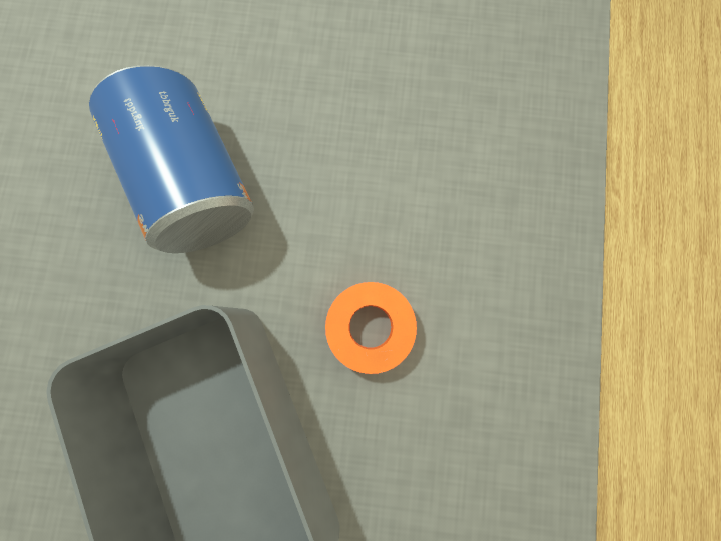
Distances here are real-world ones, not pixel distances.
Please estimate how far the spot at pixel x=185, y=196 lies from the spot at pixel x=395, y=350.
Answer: about 17.1 cm
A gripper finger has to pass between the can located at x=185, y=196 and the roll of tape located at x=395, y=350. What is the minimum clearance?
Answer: about 8.7 cm
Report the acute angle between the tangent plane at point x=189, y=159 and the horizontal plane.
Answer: about 29 degrees
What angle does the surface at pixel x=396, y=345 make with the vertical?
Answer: about 90 degrees
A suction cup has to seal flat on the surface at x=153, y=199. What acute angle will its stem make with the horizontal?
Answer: about 73 degrees
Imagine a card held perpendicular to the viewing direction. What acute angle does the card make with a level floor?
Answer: about 8 degrees
